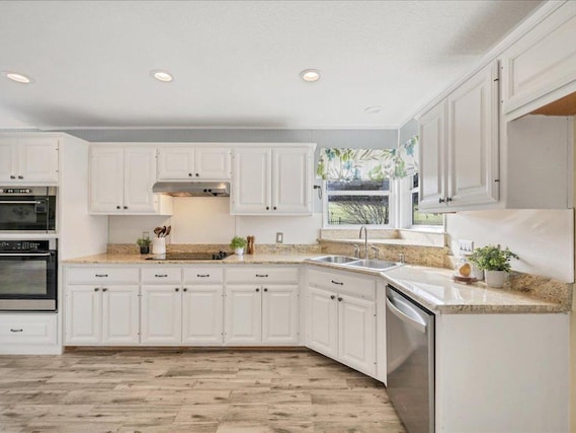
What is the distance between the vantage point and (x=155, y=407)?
216cm

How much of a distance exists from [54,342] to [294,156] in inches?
119

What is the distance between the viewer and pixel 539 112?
1.45 m

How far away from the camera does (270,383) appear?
2.44 m

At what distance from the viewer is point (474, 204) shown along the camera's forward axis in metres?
1.72

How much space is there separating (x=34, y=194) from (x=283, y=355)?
9.45 ft

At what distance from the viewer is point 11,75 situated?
96.5 inches

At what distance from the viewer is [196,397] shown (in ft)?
7.46

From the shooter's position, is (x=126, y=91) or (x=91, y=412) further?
(x=126, y=91)

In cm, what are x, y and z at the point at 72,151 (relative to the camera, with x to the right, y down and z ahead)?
(-221, -66, 312)

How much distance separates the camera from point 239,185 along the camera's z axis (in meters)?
3.33

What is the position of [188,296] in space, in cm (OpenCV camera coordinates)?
(-98, 79, 298)

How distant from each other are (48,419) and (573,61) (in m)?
3.47

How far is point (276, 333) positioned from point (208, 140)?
2363 millimetres

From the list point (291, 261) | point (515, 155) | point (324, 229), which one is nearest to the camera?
point (515, 155)

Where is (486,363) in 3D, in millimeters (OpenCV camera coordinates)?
(989, 732, 1486)

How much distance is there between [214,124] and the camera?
3568 millimetres

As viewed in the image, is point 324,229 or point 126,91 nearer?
point 126,91

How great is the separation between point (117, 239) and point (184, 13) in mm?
2873

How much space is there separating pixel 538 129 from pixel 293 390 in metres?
2.33

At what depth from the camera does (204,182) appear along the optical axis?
3313 mm

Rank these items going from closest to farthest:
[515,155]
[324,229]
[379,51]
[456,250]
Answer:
[515,155]
[379,51]
[456,250]
[324,229]
